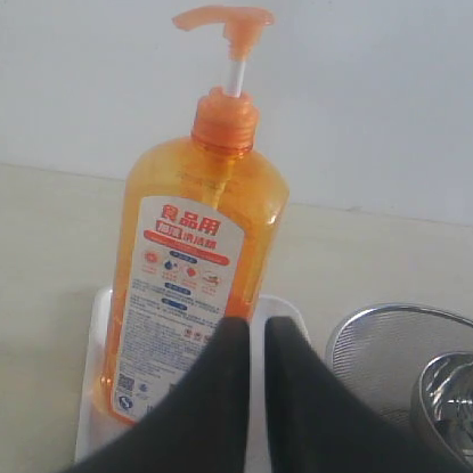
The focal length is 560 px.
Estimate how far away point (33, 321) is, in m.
0.46
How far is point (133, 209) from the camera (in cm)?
32.0
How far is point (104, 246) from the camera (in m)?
0.57
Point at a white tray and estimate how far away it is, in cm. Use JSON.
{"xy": [98, 429], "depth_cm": 39.5}
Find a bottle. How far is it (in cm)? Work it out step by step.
Location: (205, 201)
Endpoints: (125, 195), (272, 238)
Apparent size = sqrt((272 - 125)^2 + (238 - 195)^2) = 153 px
Real size: about 8.8 cm
Depth = focal length * real size / apparent size = 560 * 8.8 / 153 = 32.2 cm
